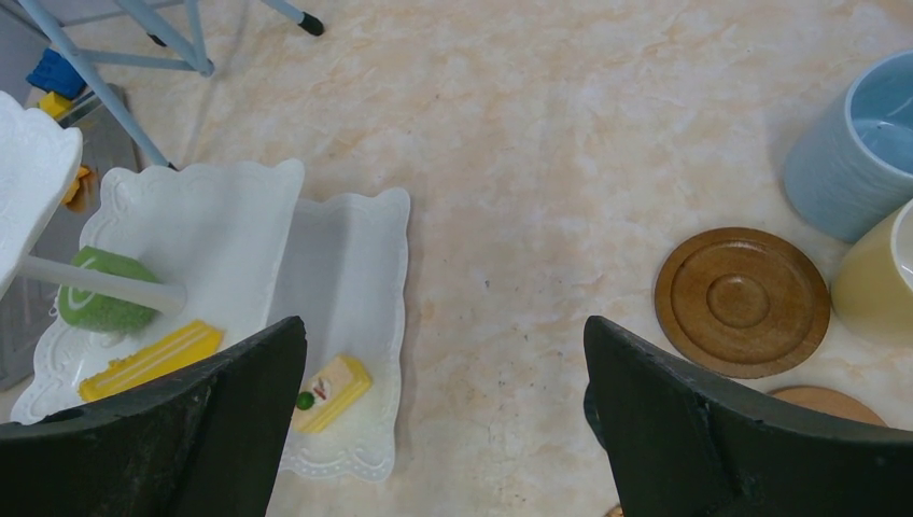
Query: What forward distance along the gripper's axis separates the fingertips from the blue mug at (847, 169)? [cm] Number only.
Result: 14.6
Query: Lateral shift needed to align the end effector with the blue mug at (847, 169)? [cm] Number only. Positive means right.
Result: +24.6
